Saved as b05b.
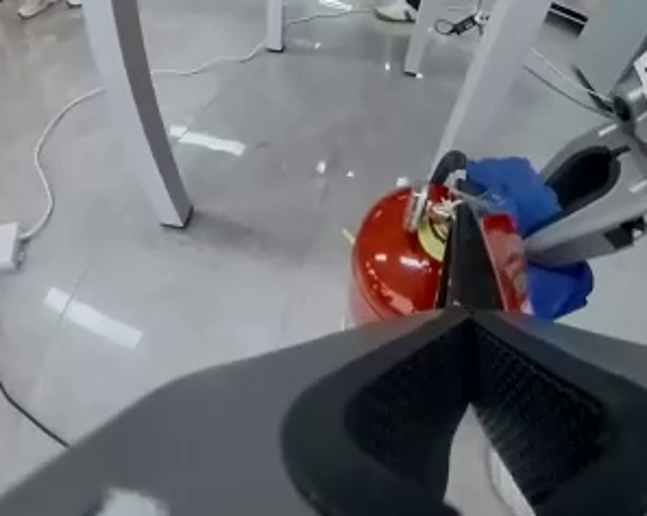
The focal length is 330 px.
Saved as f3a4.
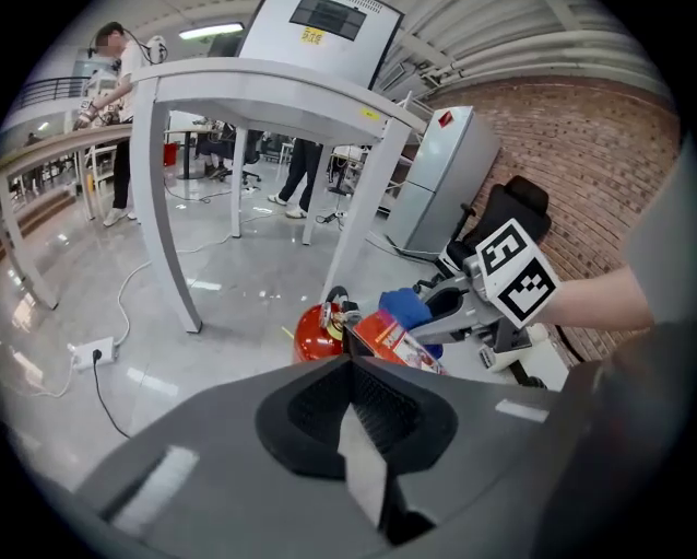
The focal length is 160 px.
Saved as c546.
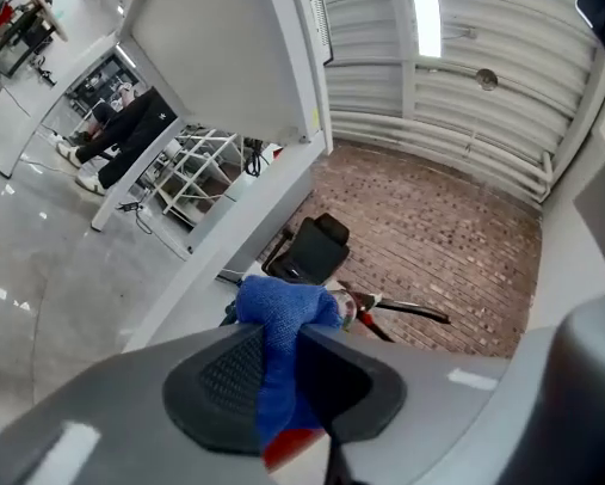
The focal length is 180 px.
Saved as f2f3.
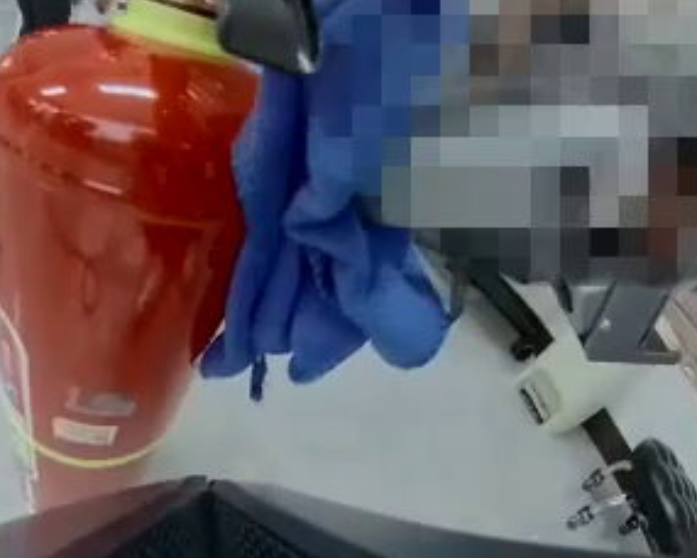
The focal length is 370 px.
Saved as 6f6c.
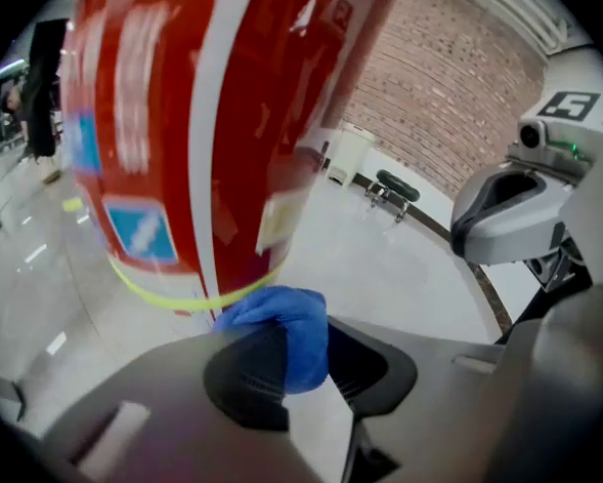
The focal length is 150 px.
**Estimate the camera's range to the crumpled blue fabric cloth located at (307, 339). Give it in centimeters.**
8.3 cm

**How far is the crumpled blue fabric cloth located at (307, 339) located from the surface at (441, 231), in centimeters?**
175.7 cm

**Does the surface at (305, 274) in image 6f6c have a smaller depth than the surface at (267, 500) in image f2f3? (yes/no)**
No

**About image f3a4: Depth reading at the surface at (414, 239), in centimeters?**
153.7 cm

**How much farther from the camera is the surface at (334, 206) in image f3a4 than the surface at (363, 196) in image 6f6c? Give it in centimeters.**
121.2 cm

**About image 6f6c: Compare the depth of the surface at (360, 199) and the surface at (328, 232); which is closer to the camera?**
The surface at (328, 232)

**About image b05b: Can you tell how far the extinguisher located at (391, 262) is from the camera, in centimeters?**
23.0 cm

